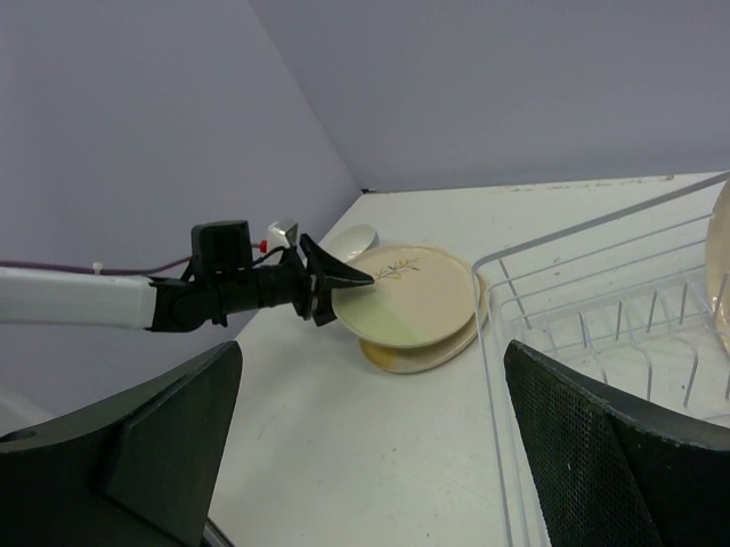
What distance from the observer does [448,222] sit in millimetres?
814

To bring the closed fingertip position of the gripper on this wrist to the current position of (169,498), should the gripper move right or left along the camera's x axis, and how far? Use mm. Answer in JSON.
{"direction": "left", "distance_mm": 44}

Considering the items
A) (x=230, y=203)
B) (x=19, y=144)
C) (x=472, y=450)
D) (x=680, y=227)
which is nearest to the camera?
(x=472, y=450)

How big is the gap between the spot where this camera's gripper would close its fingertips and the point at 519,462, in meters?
0.363

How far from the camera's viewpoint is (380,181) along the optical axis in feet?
3.519

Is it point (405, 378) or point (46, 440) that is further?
point (405, 378)

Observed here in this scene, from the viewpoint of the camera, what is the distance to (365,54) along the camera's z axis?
2.687 ft

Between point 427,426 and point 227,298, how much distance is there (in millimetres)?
283

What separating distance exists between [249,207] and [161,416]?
2.921 ft

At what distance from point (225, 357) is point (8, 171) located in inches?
29.57

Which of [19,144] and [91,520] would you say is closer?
[91,520]

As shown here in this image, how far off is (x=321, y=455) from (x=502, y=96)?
0.609 meters

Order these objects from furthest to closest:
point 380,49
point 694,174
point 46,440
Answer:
point 380,49
point 694,174
point 46,440

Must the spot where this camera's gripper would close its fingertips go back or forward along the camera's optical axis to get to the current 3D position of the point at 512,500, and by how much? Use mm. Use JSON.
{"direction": "forward", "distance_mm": 269}

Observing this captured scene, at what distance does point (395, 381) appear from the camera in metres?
0.600

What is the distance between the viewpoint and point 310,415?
63.2cm

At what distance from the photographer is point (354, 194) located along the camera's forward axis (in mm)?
1136

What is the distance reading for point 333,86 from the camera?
3.044 ft

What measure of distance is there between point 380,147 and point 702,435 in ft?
3.180

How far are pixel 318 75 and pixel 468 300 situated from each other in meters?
0.610

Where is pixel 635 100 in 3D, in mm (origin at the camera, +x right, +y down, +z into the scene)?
(360, -247, 610)

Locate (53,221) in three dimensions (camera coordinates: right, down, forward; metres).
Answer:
(-0.510, -0.094, 0.704)

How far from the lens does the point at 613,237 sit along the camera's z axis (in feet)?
1.951

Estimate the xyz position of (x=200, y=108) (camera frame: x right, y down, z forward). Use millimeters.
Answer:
(-331, -327, 847)

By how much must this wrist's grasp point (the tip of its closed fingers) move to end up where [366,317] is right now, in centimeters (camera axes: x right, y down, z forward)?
(-0.9, 3.3, 47.3)

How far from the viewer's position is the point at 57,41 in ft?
2.244

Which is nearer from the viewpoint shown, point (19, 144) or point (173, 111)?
point (19, 144)
